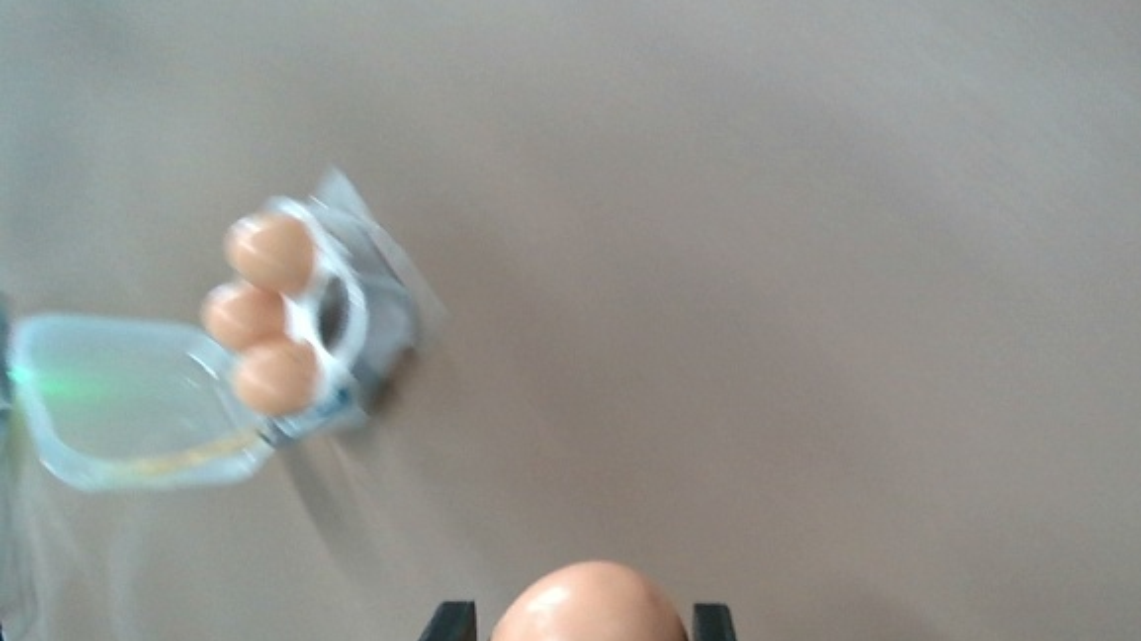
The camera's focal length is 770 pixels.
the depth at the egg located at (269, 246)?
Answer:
Its depth is about 14.8 inches.
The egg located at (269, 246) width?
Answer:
1.7 inches
